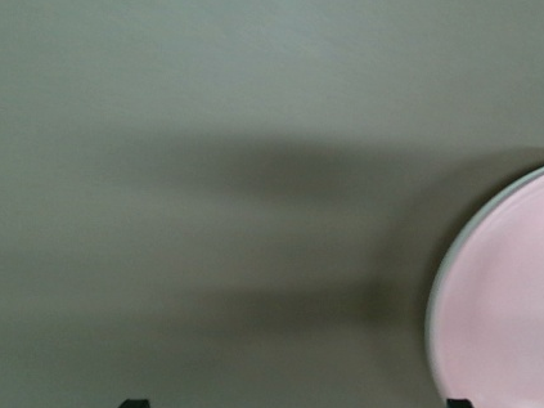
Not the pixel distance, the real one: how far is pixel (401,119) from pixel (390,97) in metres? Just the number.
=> 0.014
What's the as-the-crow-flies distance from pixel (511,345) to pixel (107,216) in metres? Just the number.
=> 0.257
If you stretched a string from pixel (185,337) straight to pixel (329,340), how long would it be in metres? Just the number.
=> 0.088
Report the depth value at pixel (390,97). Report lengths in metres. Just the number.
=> 0.274
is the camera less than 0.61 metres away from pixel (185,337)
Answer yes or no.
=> yes
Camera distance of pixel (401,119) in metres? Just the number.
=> 0.276
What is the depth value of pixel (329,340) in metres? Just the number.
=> 0.308
